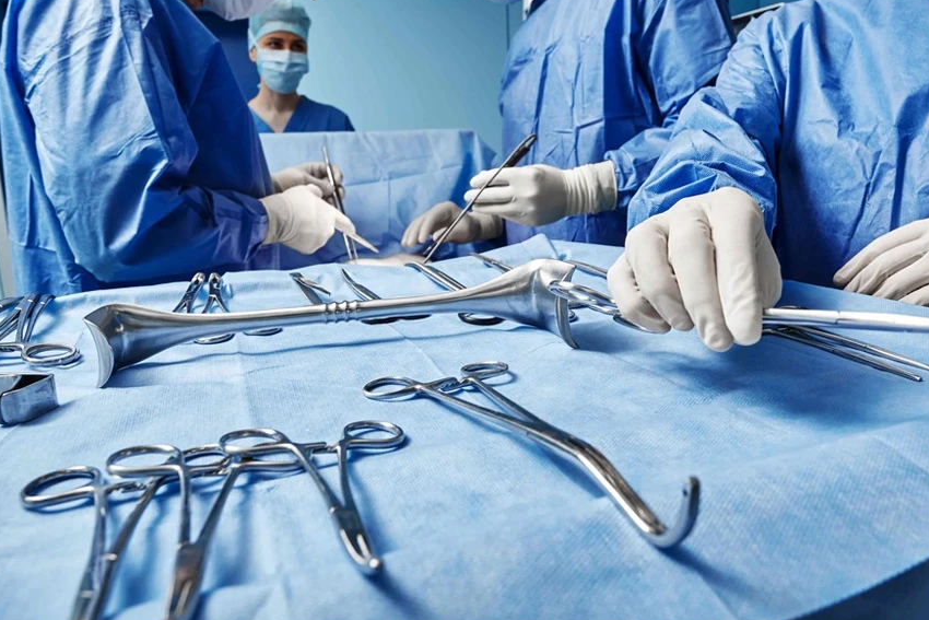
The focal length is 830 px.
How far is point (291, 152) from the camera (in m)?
2.19
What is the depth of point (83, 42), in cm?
123.9
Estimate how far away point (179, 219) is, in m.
1.35
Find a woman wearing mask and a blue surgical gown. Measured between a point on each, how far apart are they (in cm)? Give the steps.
Woman wearing mask: pixel (286, 74), depth ≈ 290.3 cm
Blue surgical gown: pixel (310, 119), depth ≈ 302.6 cm
Difference in the image plane ≈ 14.1 cm
Depth difference = 302.6 - 290.3 = 12.3 cm
Straight-line distance = √(difference in the image plane² + depth difference²) = √(14.1² + 12.3²) = 18.7 cm
